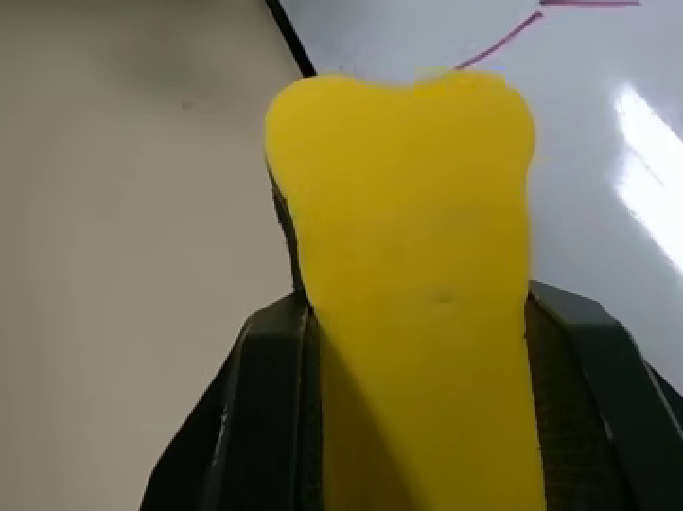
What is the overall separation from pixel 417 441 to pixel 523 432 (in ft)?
0.042

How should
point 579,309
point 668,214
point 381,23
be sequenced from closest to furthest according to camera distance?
point 579,309
point 668,214
point 381,23

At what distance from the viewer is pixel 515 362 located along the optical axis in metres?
0.092

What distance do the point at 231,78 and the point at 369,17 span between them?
51 millimetres

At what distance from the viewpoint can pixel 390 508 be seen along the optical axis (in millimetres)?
89

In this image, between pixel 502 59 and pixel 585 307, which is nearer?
pixel 585 307

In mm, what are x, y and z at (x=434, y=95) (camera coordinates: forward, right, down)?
(99, 12, -21)

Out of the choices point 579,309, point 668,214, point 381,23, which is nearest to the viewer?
point 579,309

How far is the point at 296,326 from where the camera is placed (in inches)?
3.33

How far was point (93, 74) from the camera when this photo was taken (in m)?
0.256

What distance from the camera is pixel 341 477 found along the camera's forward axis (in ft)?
0.295

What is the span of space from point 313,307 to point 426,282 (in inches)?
0.57

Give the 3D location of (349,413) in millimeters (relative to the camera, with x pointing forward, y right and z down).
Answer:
(90, 1, 19)

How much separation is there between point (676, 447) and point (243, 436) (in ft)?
0.127

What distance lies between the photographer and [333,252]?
94 mm

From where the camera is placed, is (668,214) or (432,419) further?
(668,214)

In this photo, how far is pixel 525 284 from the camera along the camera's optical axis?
0.307ft

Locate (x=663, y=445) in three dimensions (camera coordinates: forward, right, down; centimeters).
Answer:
(6.6, 2.8, 1.7)

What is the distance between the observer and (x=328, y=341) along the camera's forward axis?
3.59 inches

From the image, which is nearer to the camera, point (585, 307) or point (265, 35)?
point (585, 307)

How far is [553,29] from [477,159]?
119 mm

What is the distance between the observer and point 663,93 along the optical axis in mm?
178
